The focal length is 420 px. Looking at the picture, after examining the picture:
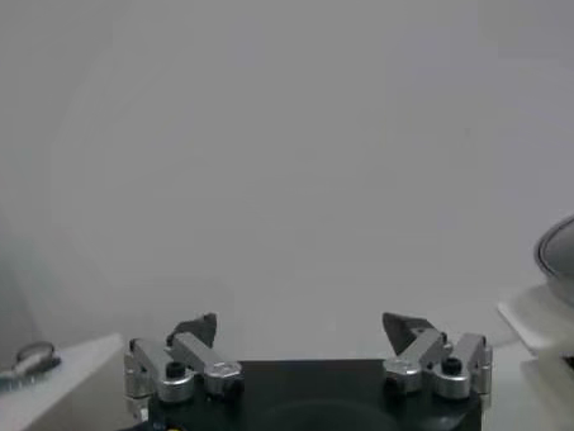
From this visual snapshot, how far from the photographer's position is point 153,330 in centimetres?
69.5

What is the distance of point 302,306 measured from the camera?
0.66 m

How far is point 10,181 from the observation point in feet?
2.27

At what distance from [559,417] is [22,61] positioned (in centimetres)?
81.6

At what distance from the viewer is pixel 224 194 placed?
0.65m

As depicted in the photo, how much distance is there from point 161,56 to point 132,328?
0.45m

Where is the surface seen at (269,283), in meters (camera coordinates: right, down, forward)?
(-0.029, 0.108, 0.661)

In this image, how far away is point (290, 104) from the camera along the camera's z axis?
622mm

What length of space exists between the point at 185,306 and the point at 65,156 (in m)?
0.32

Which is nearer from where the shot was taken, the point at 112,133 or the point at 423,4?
the point at 423,4

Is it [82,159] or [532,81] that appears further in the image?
[82,159]

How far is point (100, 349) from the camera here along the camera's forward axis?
575 mm

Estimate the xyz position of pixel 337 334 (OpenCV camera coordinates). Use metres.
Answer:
(0.080, 0.188, 0.661)

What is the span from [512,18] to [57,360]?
0.77 metres

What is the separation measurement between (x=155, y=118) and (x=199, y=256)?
0.746 feet

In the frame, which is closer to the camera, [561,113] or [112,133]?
[561,113]

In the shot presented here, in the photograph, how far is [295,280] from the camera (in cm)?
65.6

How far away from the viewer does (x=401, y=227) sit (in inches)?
24.66

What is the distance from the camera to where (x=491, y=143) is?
1.957 feet

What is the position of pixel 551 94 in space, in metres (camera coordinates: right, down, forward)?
(0.360, -0.164, 0.579)

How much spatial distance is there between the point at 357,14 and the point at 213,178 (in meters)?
0.32
